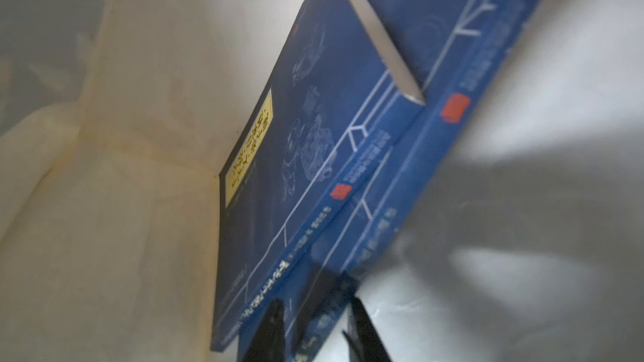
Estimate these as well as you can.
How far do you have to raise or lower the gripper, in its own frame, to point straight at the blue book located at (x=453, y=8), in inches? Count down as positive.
-3.3
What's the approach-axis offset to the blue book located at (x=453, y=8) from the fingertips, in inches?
0.9
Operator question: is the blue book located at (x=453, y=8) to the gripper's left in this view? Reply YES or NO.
NO
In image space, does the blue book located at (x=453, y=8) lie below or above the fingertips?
above
